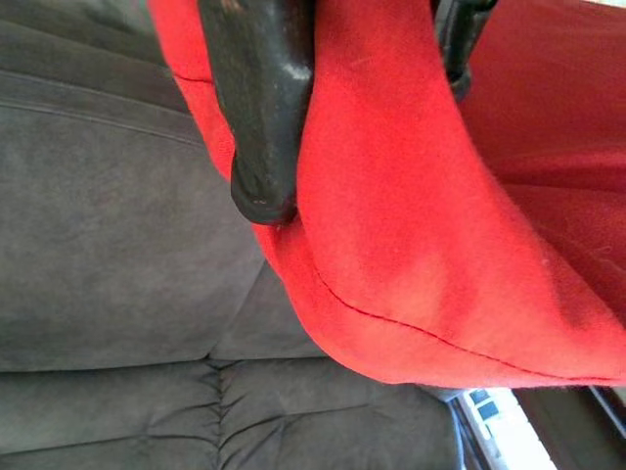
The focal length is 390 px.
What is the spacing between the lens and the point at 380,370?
7.5cm

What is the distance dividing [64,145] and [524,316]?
471mm

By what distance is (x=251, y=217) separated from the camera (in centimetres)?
8.1

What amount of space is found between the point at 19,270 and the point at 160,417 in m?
0.457

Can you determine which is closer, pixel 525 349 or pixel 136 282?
pixel 525 349

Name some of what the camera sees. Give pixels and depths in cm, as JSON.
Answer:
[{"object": "pillow", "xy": [411, 214], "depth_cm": 5.8}]

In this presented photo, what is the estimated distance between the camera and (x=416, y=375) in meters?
0.075

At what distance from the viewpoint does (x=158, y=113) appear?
0.461 m

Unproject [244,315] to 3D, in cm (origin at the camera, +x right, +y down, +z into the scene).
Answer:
(-13.3, 15.7, 72.6)

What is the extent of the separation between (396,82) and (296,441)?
0.955 meters

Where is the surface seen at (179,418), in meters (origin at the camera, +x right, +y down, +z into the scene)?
(-0.281, 0.387, 0.797)

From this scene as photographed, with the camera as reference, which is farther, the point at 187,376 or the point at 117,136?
the point at 187,376

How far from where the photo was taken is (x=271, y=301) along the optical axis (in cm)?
69.6

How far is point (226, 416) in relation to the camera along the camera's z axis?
847 millimetres

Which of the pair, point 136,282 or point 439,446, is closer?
point 136,282

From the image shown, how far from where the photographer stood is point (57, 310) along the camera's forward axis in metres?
0.535

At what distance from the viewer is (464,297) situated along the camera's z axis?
0.063 meters

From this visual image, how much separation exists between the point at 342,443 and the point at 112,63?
0.882 metres
